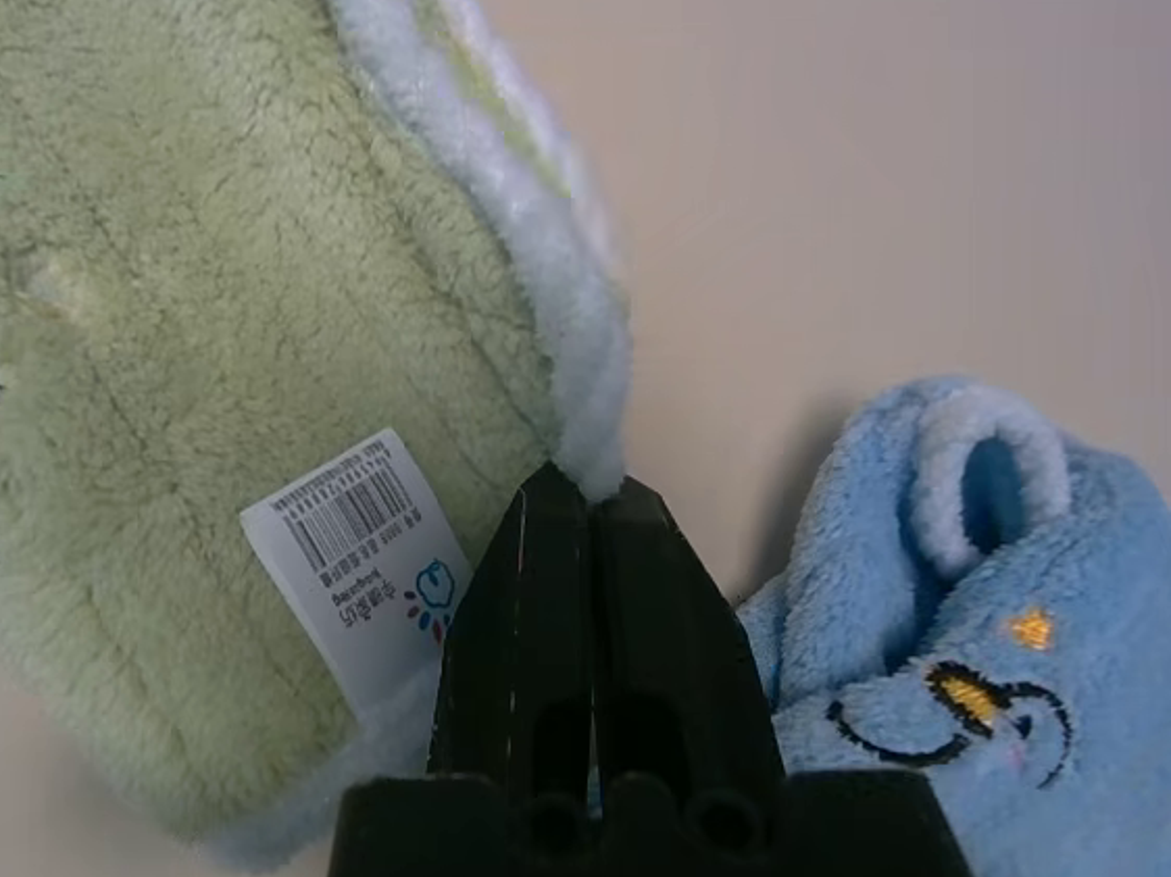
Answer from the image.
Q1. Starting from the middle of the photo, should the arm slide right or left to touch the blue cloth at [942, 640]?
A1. right

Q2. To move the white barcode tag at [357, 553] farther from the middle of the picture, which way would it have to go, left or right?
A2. left

